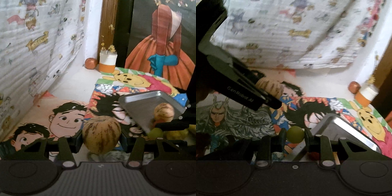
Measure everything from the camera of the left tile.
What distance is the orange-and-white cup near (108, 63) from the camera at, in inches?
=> It's about 19.5 in away.
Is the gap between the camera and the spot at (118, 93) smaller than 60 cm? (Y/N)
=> Y
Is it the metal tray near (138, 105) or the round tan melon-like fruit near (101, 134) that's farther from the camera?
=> It's the metal tray.
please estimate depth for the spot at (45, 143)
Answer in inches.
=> The spot at (45, 143) sits about 3.2 in away.
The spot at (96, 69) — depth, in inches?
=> It's 22.2 in away.
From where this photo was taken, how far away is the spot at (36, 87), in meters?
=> 0.221 m, roughly.
